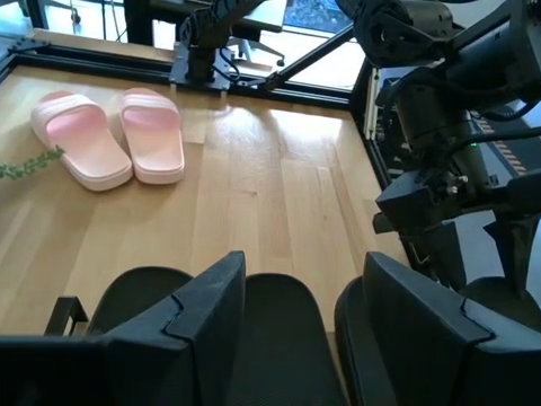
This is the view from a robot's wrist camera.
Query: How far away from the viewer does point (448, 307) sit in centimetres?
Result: roughly 7.0 centimeters
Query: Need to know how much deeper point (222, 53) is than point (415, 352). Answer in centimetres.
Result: roughly 77.0 centimeters
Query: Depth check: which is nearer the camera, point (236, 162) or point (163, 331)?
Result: point (163, 331)
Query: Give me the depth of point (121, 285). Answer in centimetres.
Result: roughly 25.3 centimeters
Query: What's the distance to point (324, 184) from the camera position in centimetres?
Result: roughly 65.4 centimeters
